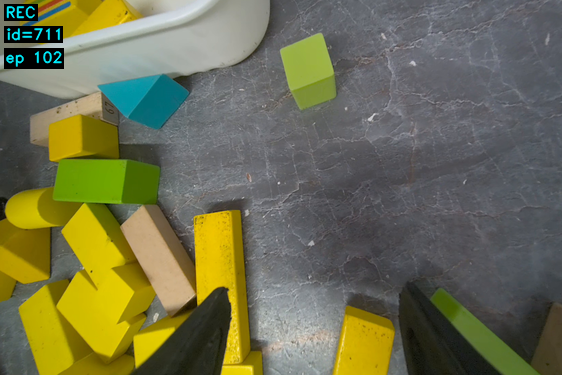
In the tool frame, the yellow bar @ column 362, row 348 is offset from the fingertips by 1 inch right, 2 inches down and 1 inch forward.
